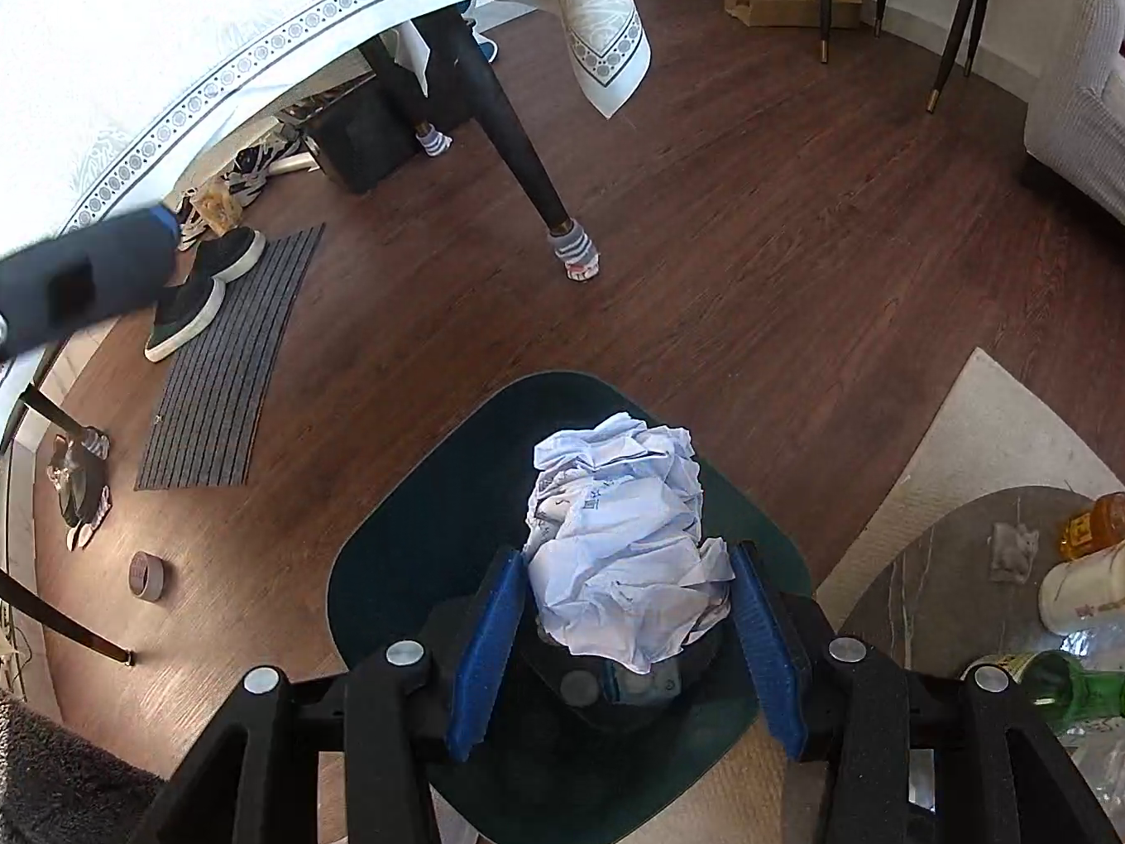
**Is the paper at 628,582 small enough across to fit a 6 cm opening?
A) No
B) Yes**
B)

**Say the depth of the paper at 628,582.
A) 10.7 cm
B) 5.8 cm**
A)

